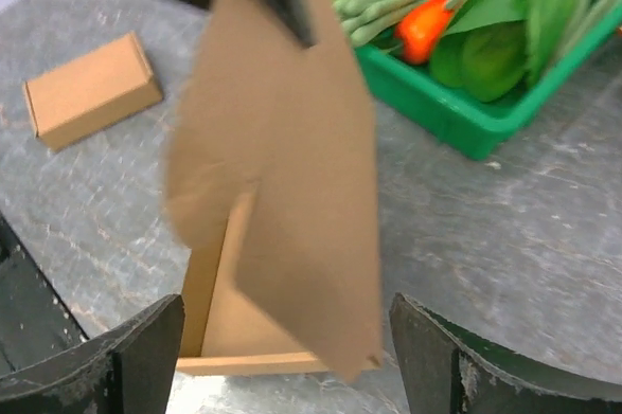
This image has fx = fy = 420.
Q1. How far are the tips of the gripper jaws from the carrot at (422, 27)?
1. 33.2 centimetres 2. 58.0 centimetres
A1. 1

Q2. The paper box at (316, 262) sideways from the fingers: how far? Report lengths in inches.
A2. Right 0.5 inches.

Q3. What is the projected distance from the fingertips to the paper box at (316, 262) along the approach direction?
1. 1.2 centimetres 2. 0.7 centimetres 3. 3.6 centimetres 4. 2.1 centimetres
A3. 3

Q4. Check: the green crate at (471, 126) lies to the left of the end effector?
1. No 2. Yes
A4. 1

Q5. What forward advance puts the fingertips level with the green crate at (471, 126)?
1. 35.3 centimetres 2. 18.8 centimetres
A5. 2

